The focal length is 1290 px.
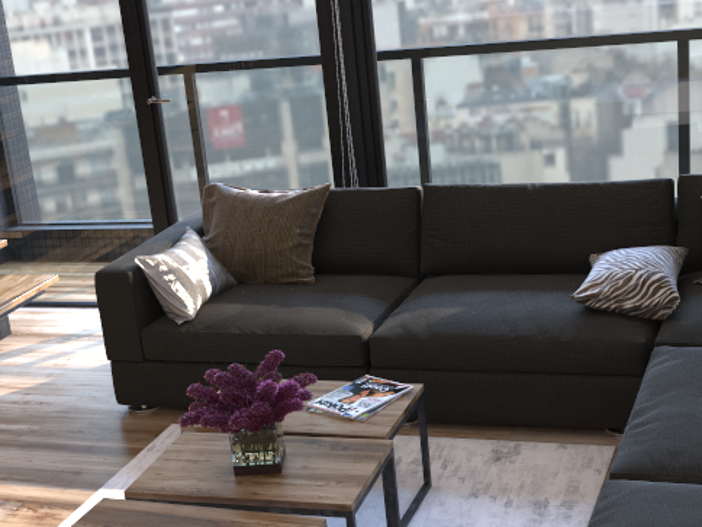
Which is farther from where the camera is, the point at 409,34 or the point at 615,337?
the point at 409,34

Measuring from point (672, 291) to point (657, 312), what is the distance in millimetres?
91

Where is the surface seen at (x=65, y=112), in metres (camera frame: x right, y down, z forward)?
(-1.36, -0.72, 6.13)

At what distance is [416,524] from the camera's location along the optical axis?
12.6ft

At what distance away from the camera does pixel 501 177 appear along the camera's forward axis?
5.55m

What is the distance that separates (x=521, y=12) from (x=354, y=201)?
1.02 metres

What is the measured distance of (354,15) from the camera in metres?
5.52

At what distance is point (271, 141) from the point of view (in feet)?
19.2

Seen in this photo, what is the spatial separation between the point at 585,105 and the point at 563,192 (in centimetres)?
59

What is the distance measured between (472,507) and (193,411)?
985 millimetres

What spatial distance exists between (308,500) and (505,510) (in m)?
0.84

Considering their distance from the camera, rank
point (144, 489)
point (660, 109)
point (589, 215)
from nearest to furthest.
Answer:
point (144, 489) < point (589, 215) < point (660, 109)

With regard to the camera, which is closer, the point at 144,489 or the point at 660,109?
the point at 144,489

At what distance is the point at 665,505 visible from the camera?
3.05 meters

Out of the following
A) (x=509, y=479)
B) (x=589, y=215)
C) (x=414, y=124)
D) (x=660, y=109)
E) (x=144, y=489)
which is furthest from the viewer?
(x=414, y=124)

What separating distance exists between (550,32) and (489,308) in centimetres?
136

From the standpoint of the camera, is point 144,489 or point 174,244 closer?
point 144,489

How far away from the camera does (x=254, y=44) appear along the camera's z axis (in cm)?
574

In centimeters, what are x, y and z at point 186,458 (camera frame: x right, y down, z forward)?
(-47, 55, 361)

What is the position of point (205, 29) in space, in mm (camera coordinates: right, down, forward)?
(-652, -1037, 5794)

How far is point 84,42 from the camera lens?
236 inches

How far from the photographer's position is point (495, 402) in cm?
441

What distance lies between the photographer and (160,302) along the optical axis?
192 inches
